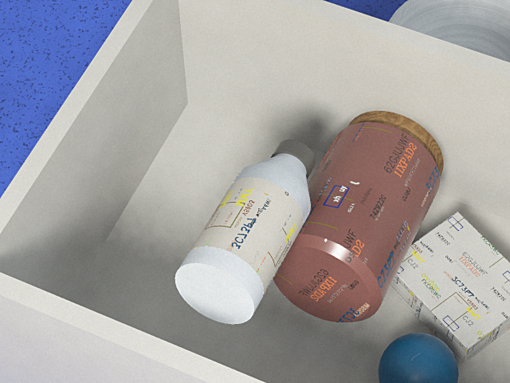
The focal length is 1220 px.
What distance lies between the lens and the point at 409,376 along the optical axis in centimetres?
84.2

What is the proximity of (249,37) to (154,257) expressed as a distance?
0.611ft

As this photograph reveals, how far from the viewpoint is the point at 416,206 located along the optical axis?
88.3 centimetres

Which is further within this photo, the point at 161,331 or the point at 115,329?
the point at 161,331

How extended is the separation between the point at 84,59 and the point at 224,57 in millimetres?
164

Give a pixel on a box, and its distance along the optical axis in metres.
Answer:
(457, 286), 0.905 metres

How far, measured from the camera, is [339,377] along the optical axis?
35.35 inches

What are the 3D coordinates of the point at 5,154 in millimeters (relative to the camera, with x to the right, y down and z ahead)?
(-206, -31, 1011)

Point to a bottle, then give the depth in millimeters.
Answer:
(249, 236), 779 millimeters

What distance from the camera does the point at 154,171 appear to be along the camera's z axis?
3.271ft

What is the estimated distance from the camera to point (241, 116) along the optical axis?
101.5cm

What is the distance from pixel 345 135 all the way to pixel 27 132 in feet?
0.92

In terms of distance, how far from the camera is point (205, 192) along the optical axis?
98.6 cm

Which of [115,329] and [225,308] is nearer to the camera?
[115,329]

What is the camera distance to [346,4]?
3.595 ft

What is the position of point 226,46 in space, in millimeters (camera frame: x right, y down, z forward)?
(-22, -112, 946)

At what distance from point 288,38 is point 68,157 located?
19.1cm

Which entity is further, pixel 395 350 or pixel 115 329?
pixel 395 350

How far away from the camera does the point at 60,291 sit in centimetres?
90.9
